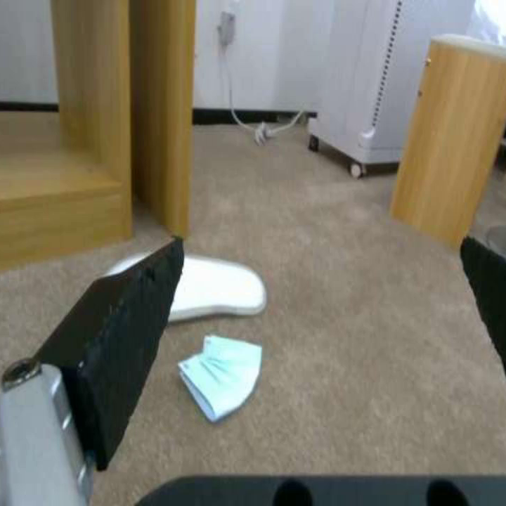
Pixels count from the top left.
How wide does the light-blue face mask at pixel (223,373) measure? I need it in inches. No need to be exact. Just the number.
4
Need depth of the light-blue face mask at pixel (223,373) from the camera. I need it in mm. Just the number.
480
